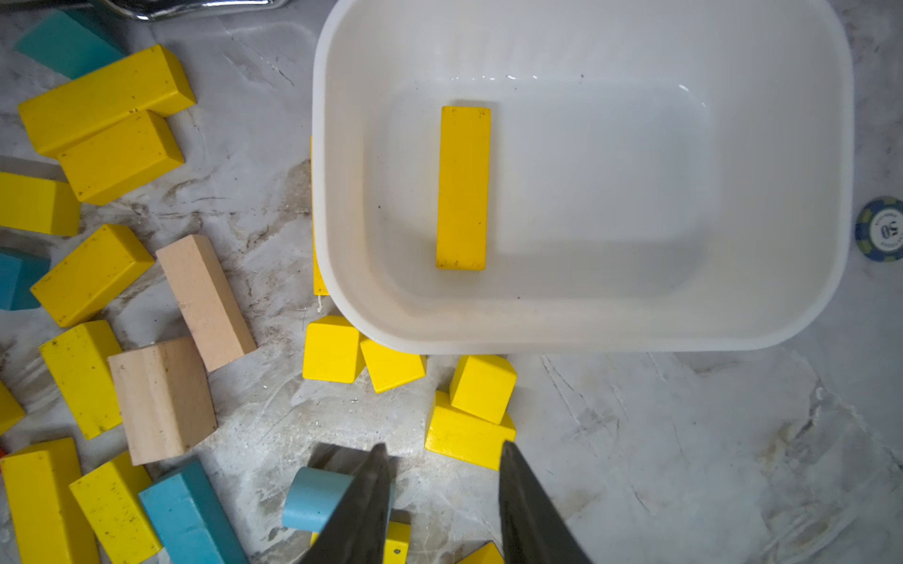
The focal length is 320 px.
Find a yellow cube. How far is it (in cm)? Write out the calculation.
Position in the image: (484, 388)
Edge pixels: (455, 374), (511, 395)
Size in pixels = √((511 - 455)² + (395 - 374)²) = 60 px
Actual size ≈ 3.3 cm
Depth = focal length · actual size / size in pixels = 320 · 3.3 / 60 = 17.6 cm
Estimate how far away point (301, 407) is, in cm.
20.5
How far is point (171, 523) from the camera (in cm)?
19.2
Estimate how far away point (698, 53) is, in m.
0.177
